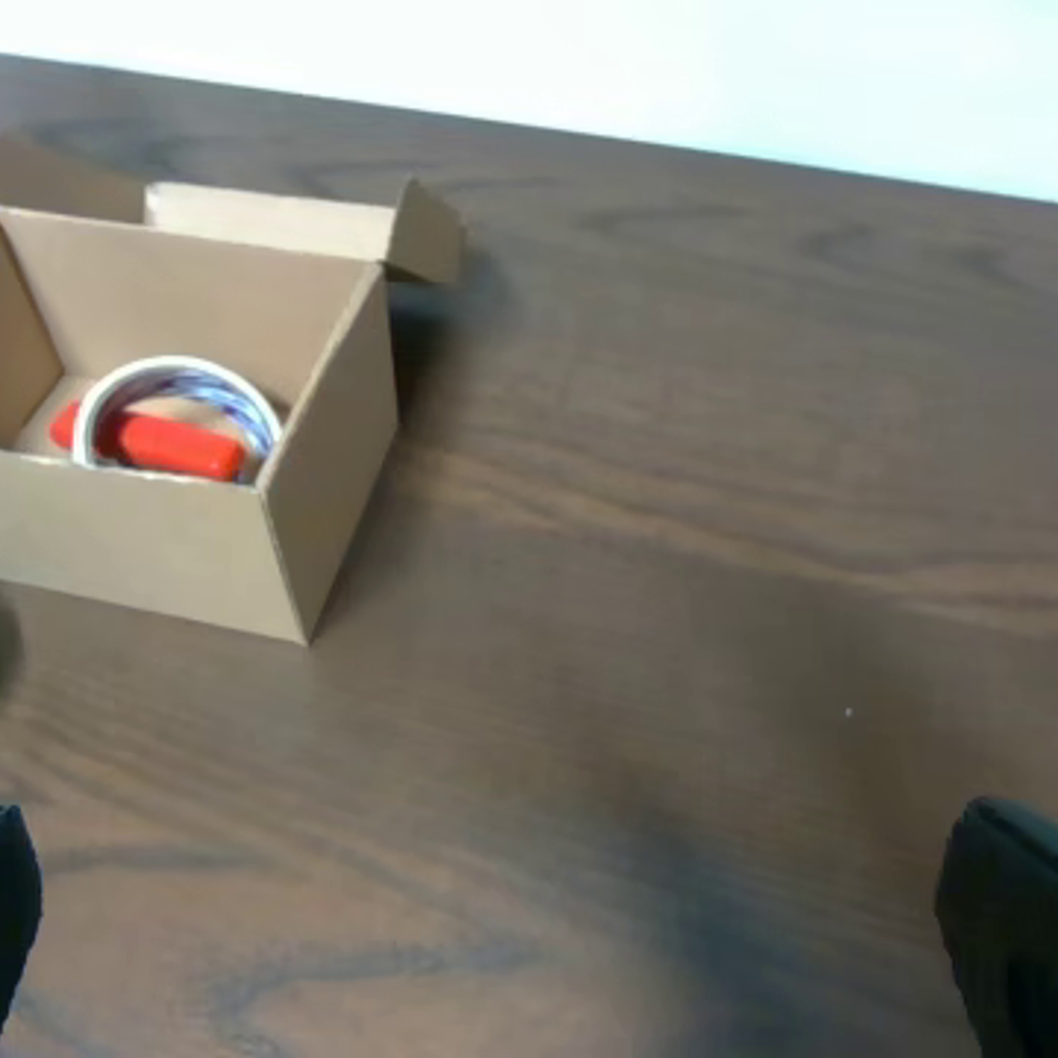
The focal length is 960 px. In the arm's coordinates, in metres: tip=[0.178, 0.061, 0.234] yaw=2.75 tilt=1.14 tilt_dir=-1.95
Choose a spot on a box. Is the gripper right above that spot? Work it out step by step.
Box: pixel (110, 268)
Going straight down, the gripper lands: below the image
Error right in the image ≈ -0.179 m
Error up in the image ≈ 0.342 m
Image right, in the arm's axes = (cos(yaw), sin(yaw)) = (cos(2.75), sin(2.75)) = (-0.924, 0.382)
Image up, in the arm's axes = (-sin(yaw), cos(yaw)) = (-0.382, -0.924)
Move = error right × image right + error up × image up = -0.179 × (-0.924, 0.382) + 0.342 × (-0.382, -0.924) = (0.035, -0.384) m
Target = tip + move = (0.178, 0.061) + (0.035, -0.384) = (0.213, -0.323) m
Distance to move = √(0.035² + (-0.384)²) = 0.386 m
Lined up (within 0.02 m)? 0.386 ≥ 0.02, so no
